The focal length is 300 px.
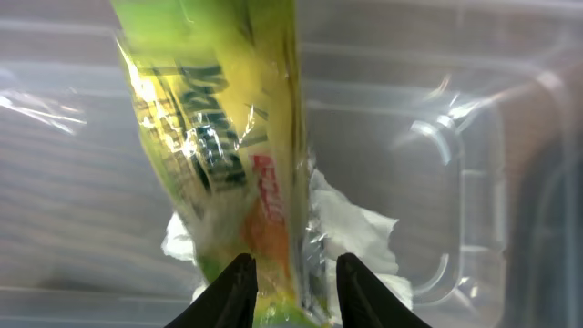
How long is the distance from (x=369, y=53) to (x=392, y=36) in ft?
0.062

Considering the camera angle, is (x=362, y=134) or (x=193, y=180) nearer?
(x=193, y=180)

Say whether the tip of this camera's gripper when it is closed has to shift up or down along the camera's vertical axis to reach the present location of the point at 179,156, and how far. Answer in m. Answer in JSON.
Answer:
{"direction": "up", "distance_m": 0.036}

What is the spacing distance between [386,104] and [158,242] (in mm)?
158

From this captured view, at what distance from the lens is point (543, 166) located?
0.184m

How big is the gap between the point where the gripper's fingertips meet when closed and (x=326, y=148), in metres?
0.096

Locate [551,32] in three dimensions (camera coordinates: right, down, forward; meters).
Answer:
(0.170, -0.087, 0.193)

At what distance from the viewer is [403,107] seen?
0.183 metres

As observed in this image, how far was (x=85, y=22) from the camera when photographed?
179 mm

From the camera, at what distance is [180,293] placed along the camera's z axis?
6.54 inches

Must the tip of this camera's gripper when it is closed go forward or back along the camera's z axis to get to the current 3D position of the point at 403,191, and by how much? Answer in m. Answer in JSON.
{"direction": "forward", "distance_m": 0.083}

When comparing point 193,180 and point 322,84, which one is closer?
point 193,180

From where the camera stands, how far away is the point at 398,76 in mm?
185

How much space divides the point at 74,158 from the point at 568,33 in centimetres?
32.1

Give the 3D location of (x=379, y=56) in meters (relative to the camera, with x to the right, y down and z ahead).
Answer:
(0.054, -0.068, 0.186)

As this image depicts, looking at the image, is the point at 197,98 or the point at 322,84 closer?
the point at 197,98

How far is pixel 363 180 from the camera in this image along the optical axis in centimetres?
17.8

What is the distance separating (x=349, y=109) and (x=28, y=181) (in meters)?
0.192

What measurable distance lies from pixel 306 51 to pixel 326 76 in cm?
2.1

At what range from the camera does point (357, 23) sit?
0.617 ft

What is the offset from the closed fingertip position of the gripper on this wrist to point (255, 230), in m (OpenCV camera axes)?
(-0.012, -0.011, 0.006)

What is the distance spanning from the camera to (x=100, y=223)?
16.9 cm

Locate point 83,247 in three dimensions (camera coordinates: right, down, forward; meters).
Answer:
(-0.120, 0.047, 0.167)

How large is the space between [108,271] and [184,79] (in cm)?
13.8

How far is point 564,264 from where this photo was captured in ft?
0.585
